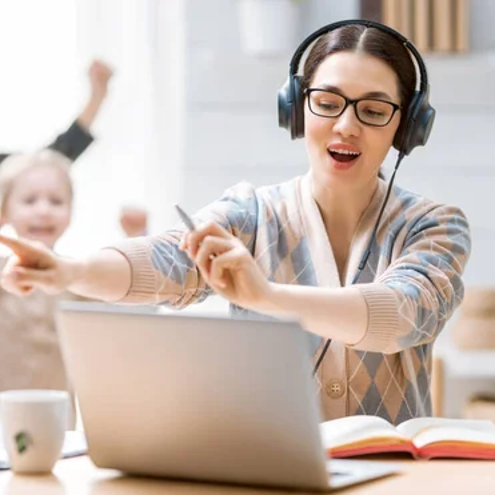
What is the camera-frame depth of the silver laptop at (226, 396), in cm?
215.2
